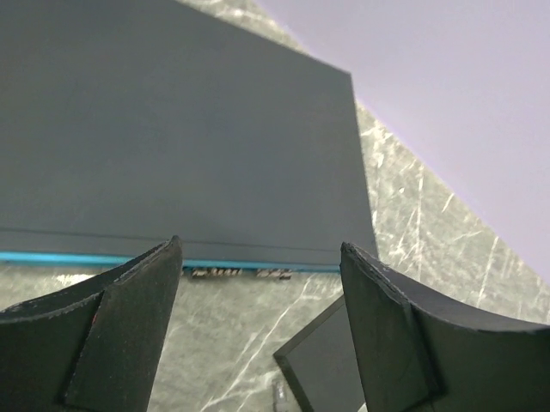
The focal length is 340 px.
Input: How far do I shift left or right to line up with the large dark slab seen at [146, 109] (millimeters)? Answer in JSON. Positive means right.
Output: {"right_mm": -114}
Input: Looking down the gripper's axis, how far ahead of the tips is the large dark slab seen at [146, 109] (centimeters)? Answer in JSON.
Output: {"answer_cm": 18.4}
